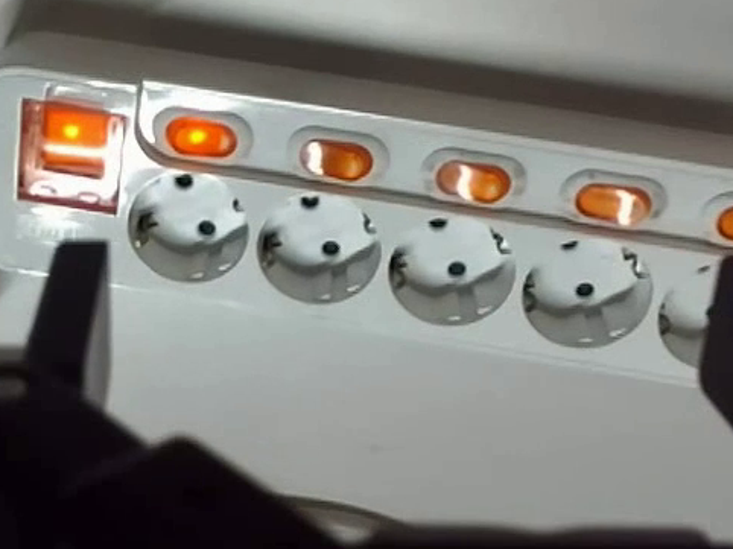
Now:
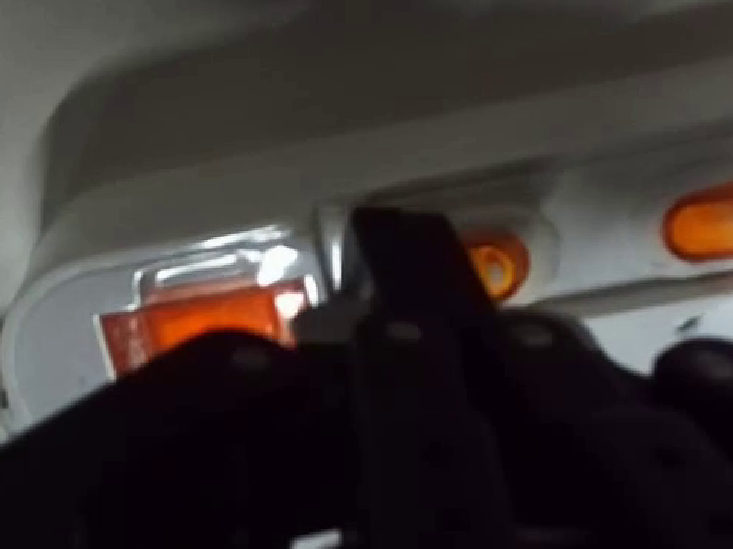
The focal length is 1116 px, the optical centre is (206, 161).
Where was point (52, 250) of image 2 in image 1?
[7, 57]
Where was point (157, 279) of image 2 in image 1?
[56, 89]
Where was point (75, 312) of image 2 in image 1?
[10, 92]
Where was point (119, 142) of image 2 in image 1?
[61, 12]
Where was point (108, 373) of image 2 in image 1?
[16, 129]
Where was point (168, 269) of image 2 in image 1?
[62, 87]
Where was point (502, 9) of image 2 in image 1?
[281, 16]
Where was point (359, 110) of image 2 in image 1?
[192, 41]
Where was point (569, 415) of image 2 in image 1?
on the gripper
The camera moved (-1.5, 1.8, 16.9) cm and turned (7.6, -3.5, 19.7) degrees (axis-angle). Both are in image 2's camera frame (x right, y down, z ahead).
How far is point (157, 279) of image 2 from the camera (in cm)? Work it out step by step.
In image 1: (56, 89)
Lens distortion: small
Without the rotation = (56, 89) rotated by (-7.6, 3.5, -19.7) degrees = (133, 277)
Shift in x = 133 - 157 = -24 px
Pixels from centre = 133 - 206 = -73 px
Depth = (focal length * move right - pixels from centre * move ahead) / shift = (1116 * (-1.5) - (-73) * 16.9) / (-24) = (-1674 - (-1233.7)) / (-24) = -440.3 / (-24) = 18.3 cm
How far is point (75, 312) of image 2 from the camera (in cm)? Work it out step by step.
In image 1: (10, 92)
Lens distortion: small
Without the rotation = (10, 92) rotated by (-7.6, 3.5, -19.7) degrees = (91, 296)
Shift in x = 91 - 75 = 16 px
Pixels from centre = 91 - 206 = -115 px
Depth = (focal length * move right - pixels from centre * move ahead) / shift = (1116 * (-1.5) - (-115) * 16.9) / 16 = (-1674 - (-1943.5)) / 16 = 269.5 / 16 = 16.8 cm
